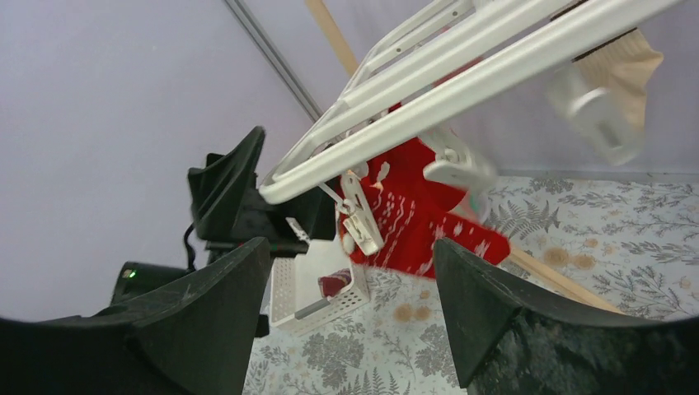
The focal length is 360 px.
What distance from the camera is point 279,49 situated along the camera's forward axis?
0.895 metres

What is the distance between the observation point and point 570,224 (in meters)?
0.622

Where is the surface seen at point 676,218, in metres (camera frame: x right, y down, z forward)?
(0.493, 0.026, 0.537)

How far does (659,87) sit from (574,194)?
213mm

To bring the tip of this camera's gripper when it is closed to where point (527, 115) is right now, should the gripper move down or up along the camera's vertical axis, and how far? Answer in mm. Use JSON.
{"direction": "up", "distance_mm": 179}

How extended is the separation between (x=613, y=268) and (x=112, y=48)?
96.5cm

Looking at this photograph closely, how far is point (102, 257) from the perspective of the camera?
70.9cm

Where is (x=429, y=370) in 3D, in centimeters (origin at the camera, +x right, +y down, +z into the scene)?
(12.7, 27.9, 58.4)

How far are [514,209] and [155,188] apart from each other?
0.749m

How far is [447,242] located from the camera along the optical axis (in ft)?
0.441

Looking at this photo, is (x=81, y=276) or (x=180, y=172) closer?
(x=81, y=276)

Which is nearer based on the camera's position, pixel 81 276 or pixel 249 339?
pixel 249 339

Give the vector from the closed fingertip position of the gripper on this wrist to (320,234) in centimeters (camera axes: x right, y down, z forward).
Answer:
(-2.6, 0.8, 14.0)

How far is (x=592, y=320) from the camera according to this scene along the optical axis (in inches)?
2.48

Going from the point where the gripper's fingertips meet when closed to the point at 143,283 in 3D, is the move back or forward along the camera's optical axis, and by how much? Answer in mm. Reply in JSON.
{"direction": "forward", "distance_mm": 142}

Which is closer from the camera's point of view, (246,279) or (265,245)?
(246,279)

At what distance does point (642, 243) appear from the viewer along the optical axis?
53.9 cm

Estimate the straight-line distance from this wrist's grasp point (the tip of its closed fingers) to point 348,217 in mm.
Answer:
95

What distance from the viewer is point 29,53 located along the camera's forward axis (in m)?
0.610

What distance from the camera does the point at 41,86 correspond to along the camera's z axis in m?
0.623

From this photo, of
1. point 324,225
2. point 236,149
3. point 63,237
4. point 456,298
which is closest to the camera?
point 456,298

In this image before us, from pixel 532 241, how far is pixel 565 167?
0.177 meters

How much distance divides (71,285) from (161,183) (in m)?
0.254

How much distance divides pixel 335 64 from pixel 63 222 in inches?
25.14

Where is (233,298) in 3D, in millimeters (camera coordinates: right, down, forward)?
(-36, 29, 108)

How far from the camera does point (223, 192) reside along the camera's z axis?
0.239 metres

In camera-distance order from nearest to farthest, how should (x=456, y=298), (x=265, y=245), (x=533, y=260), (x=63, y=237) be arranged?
(x=456, y=298) → (x=265, y=245) → (x=533, y=260) → (x=63, y=237)
